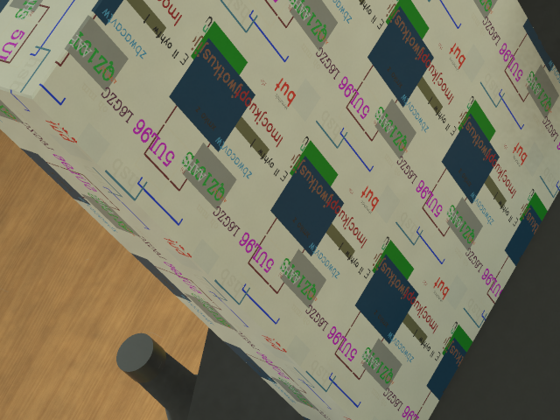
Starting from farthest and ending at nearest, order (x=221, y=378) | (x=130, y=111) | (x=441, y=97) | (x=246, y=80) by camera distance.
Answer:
1. (x=221, y=378)
2. (x=441, y=97)
3. (x=246, y=80)
4. (x=130, y=111)

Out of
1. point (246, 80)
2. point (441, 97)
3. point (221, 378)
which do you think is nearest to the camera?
point (246, 80)

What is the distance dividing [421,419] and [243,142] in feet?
0.657

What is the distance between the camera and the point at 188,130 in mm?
562

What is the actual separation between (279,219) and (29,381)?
1.949 metres

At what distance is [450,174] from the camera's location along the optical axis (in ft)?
2.260

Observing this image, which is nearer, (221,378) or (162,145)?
(162,145)

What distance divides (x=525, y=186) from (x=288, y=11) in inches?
7.90

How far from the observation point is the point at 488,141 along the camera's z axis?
705mm

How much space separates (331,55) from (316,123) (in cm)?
2.8

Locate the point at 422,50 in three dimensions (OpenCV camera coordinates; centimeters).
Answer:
(6.1, -6.8, 65.2)

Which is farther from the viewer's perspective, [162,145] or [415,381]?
[415,381]

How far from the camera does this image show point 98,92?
1.726 ft

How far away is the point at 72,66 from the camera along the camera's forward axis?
515 mm

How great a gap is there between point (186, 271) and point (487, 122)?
0.579 ft

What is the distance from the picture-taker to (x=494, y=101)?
2.298 feet

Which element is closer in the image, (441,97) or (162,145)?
(162,145)

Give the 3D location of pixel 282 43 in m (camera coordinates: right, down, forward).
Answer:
(0.001, -0.064, 0.588)

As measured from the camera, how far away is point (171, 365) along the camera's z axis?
1.060m

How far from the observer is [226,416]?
2.574ft

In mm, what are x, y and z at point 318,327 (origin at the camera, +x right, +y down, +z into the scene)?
(17, 50, 646)

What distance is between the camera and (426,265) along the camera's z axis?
27.26 inches

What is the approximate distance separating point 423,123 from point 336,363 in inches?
4.38
